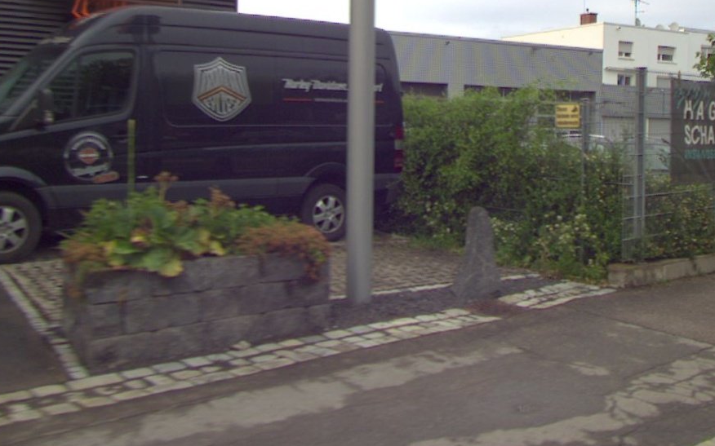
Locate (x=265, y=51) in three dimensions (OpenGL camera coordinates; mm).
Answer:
(-1049, 1887, -9151)

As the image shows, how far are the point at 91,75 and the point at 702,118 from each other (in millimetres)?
6413

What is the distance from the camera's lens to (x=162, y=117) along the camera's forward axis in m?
8.48

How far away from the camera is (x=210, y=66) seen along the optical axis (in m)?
8.69

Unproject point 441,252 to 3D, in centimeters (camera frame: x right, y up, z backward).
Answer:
(97, -31, -938)

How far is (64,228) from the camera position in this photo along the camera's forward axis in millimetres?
5387

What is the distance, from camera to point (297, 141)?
9404mm

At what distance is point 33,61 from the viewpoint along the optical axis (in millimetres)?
9395

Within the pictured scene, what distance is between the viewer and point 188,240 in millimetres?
5313

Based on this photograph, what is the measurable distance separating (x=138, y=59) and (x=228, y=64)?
104cm

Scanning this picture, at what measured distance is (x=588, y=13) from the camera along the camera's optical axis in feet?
227

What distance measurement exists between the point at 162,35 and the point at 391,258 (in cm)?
334

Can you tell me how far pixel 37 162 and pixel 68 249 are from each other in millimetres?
3128

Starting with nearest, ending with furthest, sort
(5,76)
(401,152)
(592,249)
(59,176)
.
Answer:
(59,176) < (592,249) < (5,76) < (401,152)

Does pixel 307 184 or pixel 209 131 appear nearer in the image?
pixel 209 131

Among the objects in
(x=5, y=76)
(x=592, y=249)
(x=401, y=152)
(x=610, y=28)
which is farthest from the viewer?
(x=610, y=28)

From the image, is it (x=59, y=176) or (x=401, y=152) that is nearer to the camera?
(x=59, y=176)

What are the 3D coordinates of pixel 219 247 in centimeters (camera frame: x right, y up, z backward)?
(-95, -15, -561)

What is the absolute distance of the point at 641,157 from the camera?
7.99 metres

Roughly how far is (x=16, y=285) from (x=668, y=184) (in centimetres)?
630

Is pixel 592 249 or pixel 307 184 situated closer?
pixel 592 249

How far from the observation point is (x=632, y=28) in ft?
205

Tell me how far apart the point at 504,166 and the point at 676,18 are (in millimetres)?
65996
